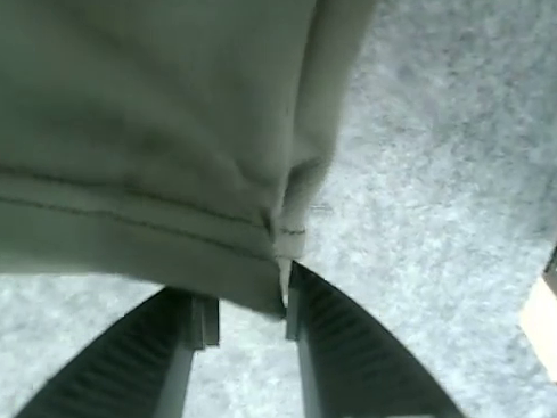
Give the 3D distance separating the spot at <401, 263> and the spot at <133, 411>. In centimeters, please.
11.2 cm.
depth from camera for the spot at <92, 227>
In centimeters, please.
12.7 cm.
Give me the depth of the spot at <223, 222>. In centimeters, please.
13.6 cm.
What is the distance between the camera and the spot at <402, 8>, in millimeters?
138 mm.
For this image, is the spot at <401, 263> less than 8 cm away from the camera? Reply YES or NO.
NO.
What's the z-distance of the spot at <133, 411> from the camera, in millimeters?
85 mm.
